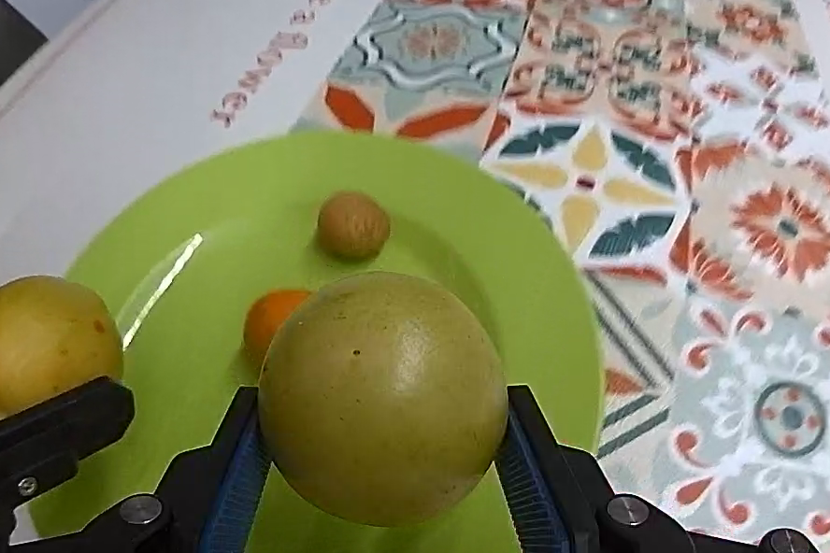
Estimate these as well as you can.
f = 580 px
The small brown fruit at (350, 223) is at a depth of 22.0 centimeters.
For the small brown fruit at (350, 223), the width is 2.8 centimeters.
